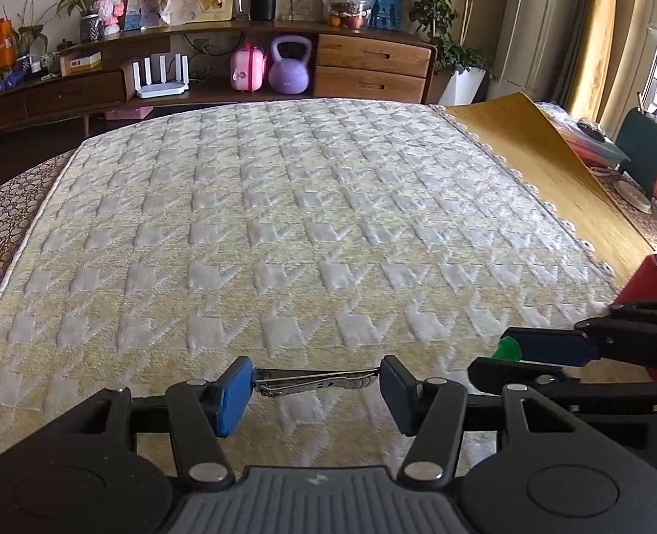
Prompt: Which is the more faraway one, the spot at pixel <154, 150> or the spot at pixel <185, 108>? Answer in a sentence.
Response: As for the spot at pixel <154, 150> and the spot at pixel <185, 108>, the farther away is the spot at pixel <185, 108>.

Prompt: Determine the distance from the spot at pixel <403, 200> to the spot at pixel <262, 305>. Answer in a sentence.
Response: The distance separating the spot at pixel <403, 200> and the spot at pixel <262, 305> is roughly 171 millimetres.

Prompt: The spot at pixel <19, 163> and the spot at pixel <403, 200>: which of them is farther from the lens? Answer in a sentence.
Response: Checking the spot at pixel <19, 163> against the spot at pixel <403, 200>, the farther from the camera turns out to be the spot at pixel <19, 163>.

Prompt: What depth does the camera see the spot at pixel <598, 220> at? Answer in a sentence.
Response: From the look of it, the spot at pixel <598, 220> is 370 millimetres from the camera.

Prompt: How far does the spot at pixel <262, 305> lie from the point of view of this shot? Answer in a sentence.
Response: The spot at pixel <262, 305> lies at roughly 218 millimetres from the camera.

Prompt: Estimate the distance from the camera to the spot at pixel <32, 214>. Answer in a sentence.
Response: Seen from the camera, the spot at pixel <32, 214> lies at a depth of 264 millimetres.

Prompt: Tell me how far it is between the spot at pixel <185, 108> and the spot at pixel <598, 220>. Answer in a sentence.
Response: The 3D distance between the spot at pixel <185, 108> and the spot at pixel <598, 220> comes to 1708 millimetres.

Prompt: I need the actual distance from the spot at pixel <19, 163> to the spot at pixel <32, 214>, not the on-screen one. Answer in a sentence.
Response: As the crow flies, the spot at pixel <19, 163> to the spot at pixel <32, 214> is 1574 millimetres.

